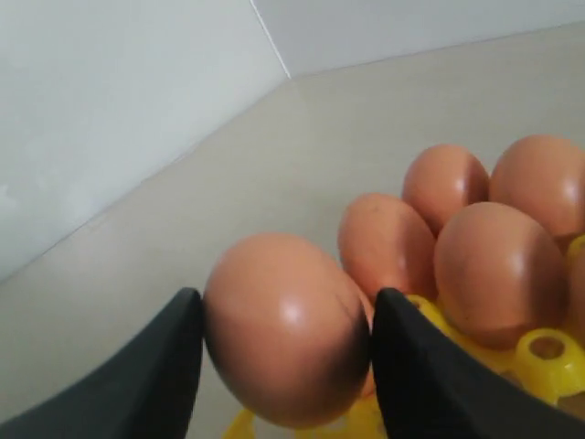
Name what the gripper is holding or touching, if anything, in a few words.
A brown egg
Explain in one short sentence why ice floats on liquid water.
Ice floats because it is less dense than liquid water.
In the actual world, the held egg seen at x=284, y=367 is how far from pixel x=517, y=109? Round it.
~0.34 m
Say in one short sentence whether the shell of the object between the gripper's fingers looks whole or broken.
The visible part of its shell looks whole.
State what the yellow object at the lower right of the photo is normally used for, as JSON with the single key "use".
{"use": "holding eggs"}
